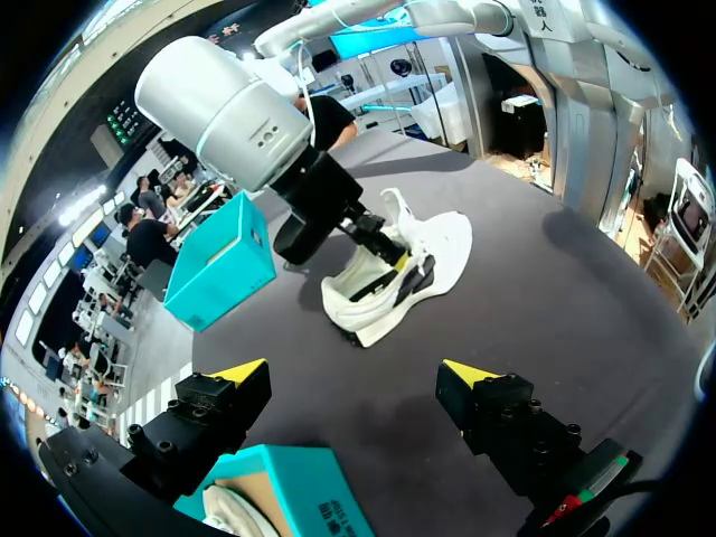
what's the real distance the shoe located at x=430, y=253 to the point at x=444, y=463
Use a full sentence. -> Measured point to point, the shoe located at x=430, y=253 and the point at x=444, y=463 are 30.3 cm apart.
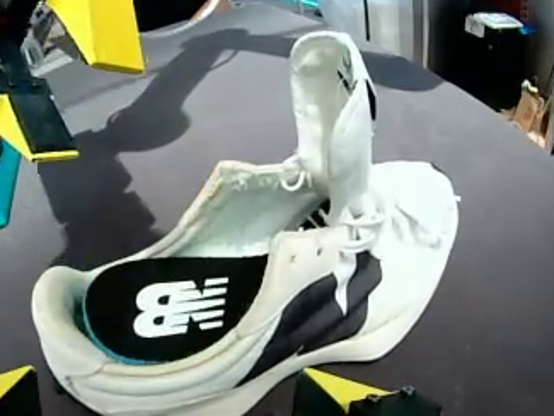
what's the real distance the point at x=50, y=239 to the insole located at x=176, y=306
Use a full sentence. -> Measured point to point, the point at x=50, y=239 and the insole located at x=176, y=306 are 23.0 cm apart.
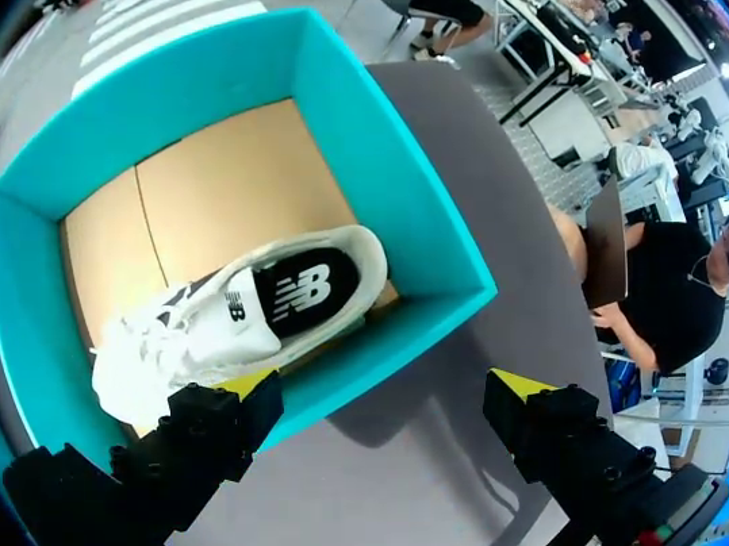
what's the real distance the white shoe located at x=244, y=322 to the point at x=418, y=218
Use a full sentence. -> Measured point to point, the white shoe located at x=244, y=322 and the point at x=418, y=218 are 13.8 cm apart.
